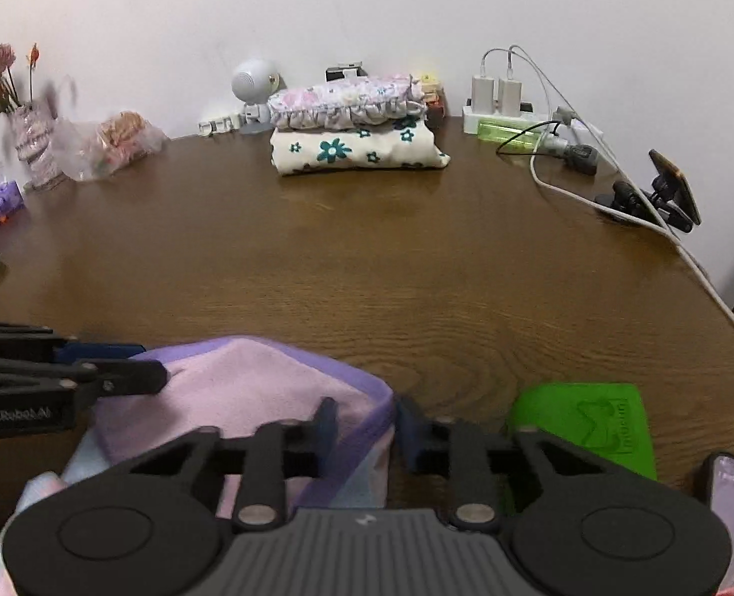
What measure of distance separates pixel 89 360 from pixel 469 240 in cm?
26.1

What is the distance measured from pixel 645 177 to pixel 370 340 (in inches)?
26.96

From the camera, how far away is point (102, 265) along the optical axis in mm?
297

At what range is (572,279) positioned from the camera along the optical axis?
0.236 m

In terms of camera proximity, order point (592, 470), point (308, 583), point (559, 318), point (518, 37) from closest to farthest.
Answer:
point (308, 583) → point (592, 470) → point (559, 318) → point (518, 37)

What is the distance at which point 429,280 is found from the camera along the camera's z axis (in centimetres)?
24.2

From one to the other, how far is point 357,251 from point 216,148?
1.344 feet

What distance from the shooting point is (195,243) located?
30.4 cm

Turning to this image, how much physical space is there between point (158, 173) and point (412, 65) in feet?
1.449

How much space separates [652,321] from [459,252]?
0.151m

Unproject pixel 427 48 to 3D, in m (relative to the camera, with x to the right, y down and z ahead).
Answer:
(0.098, -0.412, 0.510)

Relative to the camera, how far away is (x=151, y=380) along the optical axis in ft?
0.551

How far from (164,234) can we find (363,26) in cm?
46.6

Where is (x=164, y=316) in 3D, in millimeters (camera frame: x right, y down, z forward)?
(-142, 11, 233)

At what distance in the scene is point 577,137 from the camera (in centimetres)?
42.7

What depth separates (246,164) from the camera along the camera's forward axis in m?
0.452

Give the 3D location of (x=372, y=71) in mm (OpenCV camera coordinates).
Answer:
(9, -387, 551)

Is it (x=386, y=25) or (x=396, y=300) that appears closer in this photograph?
(x=396, y=300)

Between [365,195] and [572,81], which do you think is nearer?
[365,195]

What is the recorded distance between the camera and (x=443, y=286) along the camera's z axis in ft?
0.776

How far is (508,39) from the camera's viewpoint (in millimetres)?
468

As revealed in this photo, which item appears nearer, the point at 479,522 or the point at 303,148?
the point at 479,522

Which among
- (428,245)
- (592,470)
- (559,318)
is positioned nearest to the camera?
(592,470)
